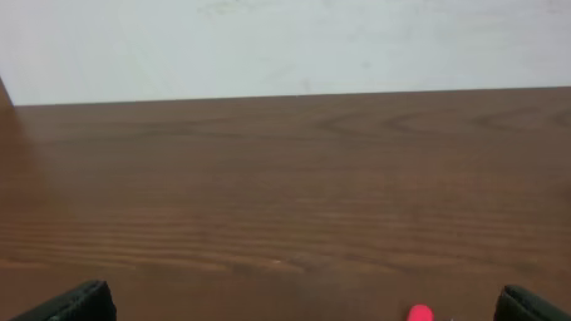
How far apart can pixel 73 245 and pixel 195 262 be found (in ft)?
0.395

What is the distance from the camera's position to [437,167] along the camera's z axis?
16.68 inches

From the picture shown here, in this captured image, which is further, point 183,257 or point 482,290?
point 183,257

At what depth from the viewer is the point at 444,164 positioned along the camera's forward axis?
0.427 metres

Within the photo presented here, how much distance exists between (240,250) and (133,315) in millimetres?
94

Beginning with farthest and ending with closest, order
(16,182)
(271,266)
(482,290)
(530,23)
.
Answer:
1. (530,23)
2. (16,182)
3. (271,266)
4. (482,290)

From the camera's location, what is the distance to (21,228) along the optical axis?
0.396 m

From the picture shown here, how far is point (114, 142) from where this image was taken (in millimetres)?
534

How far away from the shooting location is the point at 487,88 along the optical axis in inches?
21.92

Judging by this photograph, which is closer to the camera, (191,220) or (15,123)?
(191,220)

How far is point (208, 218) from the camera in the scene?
1.266 ft

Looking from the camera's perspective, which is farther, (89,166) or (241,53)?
(241,53)

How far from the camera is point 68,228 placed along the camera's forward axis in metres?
0.390

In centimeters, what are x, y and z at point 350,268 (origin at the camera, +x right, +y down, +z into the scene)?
(5.1, 8.5, 31.7)

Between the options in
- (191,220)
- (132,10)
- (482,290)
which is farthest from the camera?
(132,10)

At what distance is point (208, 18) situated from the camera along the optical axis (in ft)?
1.788

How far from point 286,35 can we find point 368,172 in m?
0.231

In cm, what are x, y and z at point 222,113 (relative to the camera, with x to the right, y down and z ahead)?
(-8.8, -6.6, 58.0)

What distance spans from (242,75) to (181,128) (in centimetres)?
11.5

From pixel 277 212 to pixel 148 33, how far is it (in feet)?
1.119

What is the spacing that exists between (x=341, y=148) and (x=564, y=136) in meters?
0.255

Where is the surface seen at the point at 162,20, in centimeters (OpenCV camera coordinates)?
(-16.6, -18.9, 55.5)

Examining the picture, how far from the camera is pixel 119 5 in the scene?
551 millimetres
